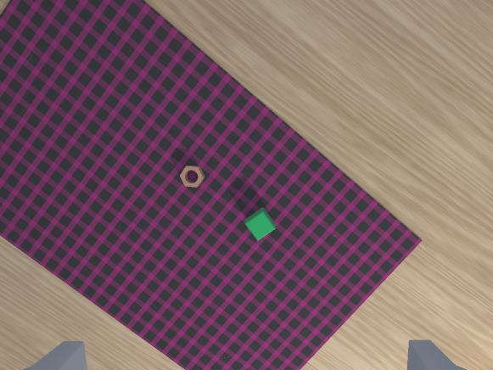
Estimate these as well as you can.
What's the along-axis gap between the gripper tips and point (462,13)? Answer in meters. Point (462,13) is 0.26 m ahead.
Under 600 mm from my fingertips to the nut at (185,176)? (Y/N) Y
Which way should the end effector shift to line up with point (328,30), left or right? Pretty sure it's right.
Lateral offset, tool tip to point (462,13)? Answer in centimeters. 18 cm to the right, more or less.
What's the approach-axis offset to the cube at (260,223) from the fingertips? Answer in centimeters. 23 cm in the pointing direction.
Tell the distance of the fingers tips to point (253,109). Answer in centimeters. 27 cm.
